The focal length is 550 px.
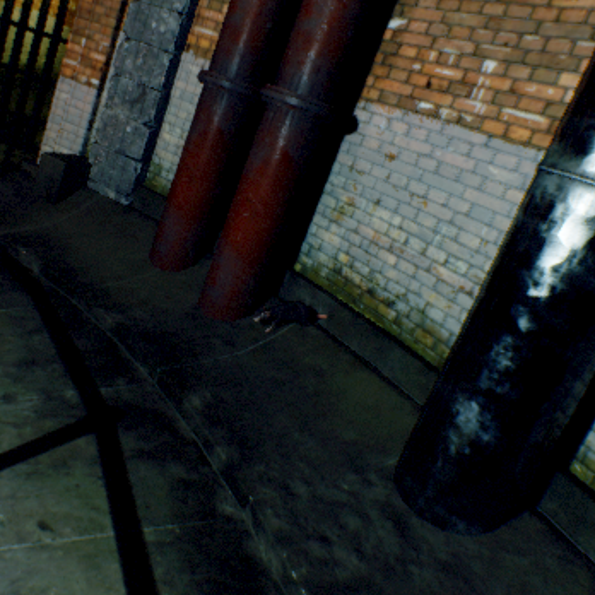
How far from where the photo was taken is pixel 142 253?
197 inches

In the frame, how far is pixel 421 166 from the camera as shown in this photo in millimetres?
3991

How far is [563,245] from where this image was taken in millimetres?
2637

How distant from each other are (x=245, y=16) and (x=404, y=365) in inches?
116

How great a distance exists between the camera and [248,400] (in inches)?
144

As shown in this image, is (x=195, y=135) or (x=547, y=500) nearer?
(x=547, y=500)

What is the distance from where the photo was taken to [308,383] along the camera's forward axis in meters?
3.94

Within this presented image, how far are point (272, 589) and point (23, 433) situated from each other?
1.41 meters

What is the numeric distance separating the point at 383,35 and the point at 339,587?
3.67 metres

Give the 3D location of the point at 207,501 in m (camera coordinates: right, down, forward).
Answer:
(-0.48, 1.01, 2.92)

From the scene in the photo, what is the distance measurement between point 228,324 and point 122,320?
2.76 ft

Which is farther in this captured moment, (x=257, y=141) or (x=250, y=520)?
(x=257, y=141)

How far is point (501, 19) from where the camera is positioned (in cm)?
358

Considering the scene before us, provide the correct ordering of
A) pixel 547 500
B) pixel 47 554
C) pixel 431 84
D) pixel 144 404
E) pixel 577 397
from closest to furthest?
pixel 47 554 → pixel 577 397 → pixel 547 500 → pixel 144 404 → pixel 431 84

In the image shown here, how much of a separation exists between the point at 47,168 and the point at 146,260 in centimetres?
158

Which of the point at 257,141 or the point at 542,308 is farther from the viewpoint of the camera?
the point at 257,141

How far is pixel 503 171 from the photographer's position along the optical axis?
3.58 m

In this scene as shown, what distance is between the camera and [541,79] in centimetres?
342

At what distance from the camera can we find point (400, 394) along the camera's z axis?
12.7 feet

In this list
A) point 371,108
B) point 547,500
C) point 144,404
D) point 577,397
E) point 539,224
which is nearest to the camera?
point 539,224

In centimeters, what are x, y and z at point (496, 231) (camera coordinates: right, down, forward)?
(123, -44, 360)

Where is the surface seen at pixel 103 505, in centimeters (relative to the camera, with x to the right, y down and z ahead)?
(-91, 95, 260)

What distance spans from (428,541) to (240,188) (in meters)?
2.60
